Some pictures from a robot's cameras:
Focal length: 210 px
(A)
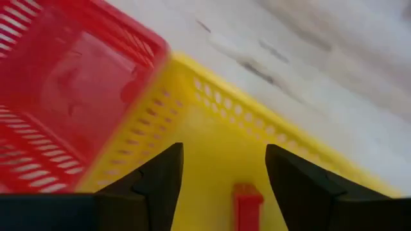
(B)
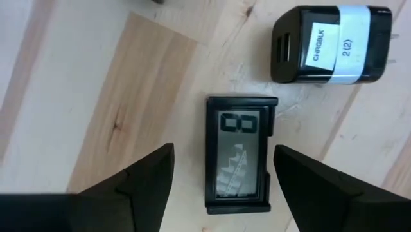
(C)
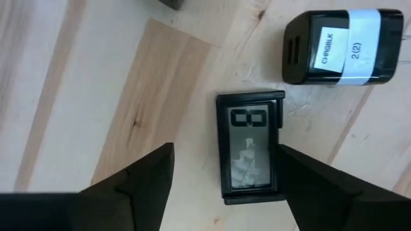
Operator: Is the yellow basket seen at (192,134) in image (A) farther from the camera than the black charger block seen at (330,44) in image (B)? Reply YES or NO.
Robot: YES
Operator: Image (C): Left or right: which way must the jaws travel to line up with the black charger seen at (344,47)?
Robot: right
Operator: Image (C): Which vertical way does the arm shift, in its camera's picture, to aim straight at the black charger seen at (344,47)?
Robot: up
